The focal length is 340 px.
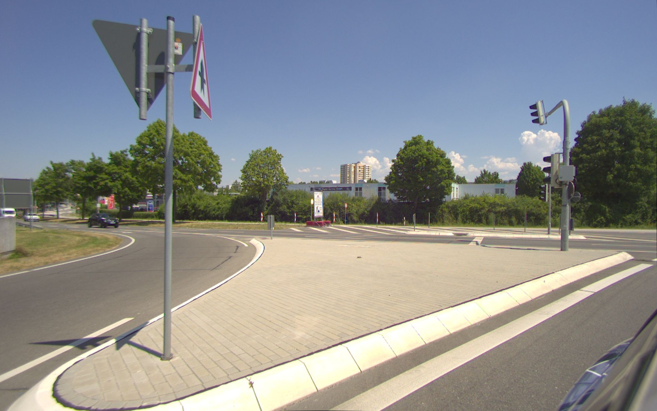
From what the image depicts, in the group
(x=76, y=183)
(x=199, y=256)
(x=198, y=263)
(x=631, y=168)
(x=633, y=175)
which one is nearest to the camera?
(x=198, y=263)

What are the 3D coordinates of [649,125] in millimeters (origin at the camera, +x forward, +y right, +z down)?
(34994, 33513, -7521)

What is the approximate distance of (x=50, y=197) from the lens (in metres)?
74.0

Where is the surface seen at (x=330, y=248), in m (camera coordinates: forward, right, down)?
(12.24, 0.24, 1.63)

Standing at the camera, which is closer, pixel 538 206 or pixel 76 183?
pixel 538 206

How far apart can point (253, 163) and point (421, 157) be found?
27974 millimetres

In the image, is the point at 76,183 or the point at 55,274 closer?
the point at 55,274

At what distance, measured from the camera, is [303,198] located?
54288mm

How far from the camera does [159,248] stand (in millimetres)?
14150

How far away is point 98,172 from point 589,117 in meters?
67.8

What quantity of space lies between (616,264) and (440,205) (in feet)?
120

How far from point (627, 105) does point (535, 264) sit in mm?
42199

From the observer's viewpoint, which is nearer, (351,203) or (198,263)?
(198,263)

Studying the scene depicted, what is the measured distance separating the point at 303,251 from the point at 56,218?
86.0 metres

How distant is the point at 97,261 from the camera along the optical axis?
33.1 ft

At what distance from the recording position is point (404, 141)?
46807mm

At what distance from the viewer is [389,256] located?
982 centimetres

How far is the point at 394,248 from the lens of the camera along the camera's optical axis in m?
12.3

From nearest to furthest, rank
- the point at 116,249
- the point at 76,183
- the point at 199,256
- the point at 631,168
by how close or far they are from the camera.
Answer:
the point at 199,256 < the point at 116,249 < the point at 631,168 < the point at 76,183

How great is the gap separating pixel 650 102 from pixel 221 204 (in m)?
60.9

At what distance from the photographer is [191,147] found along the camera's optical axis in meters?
46.2

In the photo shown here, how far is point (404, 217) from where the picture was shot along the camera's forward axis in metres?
45.9

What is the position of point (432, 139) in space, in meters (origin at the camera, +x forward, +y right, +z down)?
(45.09, 14.30, -7.89)
